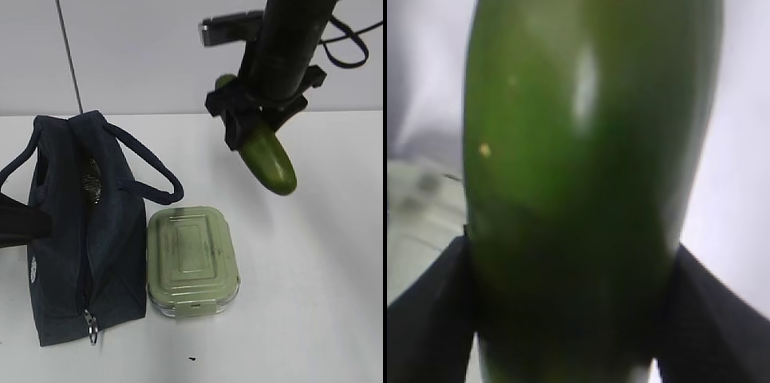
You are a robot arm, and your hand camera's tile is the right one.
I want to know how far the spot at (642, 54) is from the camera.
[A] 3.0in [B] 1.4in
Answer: A
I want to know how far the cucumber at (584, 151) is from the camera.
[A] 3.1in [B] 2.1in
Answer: A
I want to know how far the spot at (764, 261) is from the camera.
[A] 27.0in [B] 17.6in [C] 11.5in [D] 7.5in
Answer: C
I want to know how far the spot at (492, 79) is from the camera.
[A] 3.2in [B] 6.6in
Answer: A
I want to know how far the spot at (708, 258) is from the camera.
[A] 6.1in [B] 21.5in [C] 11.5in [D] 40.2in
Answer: C
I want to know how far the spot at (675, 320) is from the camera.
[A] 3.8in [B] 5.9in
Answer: A
